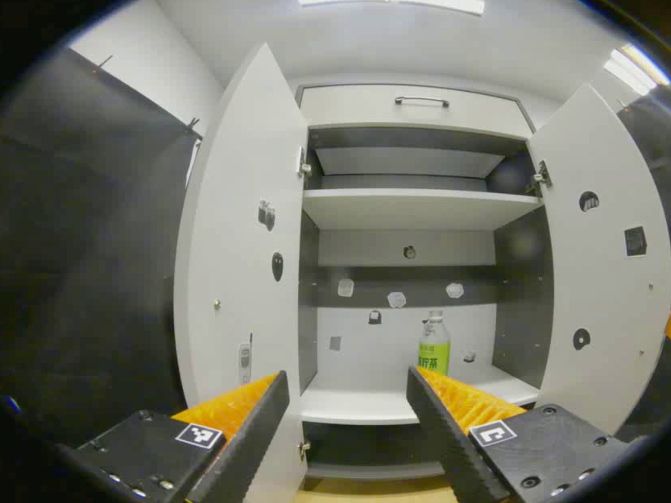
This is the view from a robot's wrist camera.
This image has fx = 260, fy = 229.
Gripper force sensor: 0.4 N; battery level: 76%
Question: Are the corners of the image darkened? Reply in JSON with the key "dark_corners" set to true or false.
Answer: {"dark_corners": true}

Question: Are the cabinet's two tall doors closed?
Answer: No, both of the tall doors are open.

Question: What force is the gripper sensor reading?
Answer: The gripper force sensor reads 0.4 N.

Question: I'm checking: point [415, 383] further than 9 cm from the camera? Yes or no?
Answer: Yes

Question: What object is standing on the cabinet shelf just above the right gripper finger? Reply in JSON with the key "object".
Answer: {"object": "bottle"}

